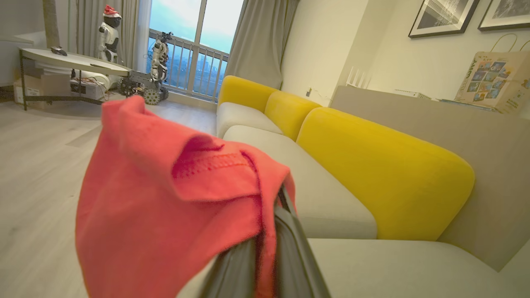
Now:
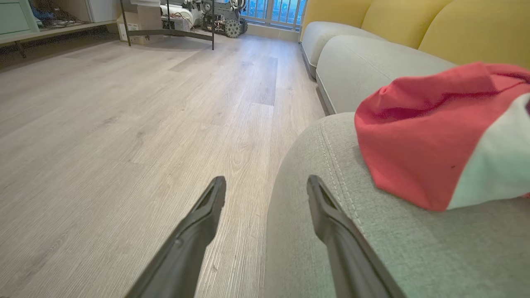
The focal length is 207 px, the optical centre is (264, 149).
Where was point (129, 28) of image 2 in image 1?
[28, 92]
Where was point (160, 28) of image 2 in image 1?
[66, 93]
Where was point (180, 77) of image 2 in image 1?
[78, 153]
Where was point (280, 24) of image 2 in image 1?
[200, 95]
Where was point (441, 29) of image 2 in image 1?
[308, 127]
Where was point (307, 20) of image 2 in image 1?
[221, 100]
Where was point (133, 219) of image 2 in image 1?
out of view
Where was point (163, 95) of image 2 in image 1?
[51, 178]
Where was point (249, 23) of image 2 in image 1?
[171, 91]
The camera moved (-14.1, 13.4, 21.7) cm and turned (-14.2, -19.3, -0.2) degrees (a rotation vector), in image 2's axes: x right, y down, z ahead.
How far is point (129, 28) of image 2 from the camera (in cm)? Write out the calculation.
In image 1: (28, 92)
Lens distortion: too large to triangulate
Depth ≈ 173.7 cm
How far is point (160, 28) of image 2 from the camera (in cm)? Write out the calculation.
In image 1: (66, 93)
Lens distortion: too large to triangulate
Depth ≈ 194.9 cm
